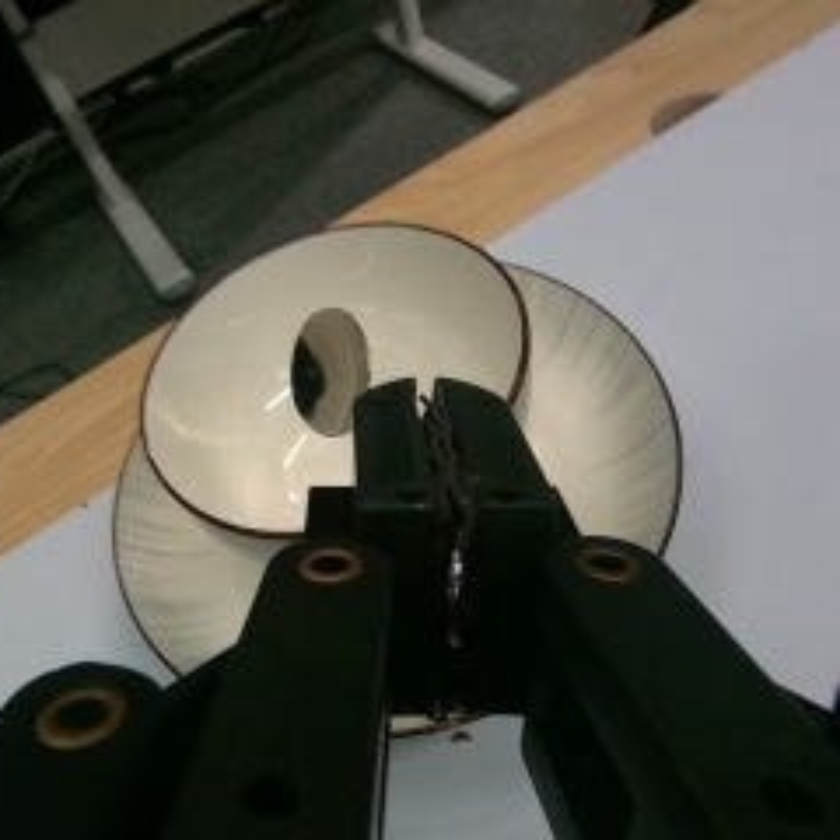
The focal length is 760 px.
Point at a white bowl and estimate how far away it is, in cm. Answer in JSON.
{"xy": [397, 302], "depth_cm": 25.3}
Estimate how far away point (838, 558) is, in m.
0.219
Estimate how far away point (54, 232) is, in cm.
167.8
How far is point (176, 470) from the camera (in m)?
0.217
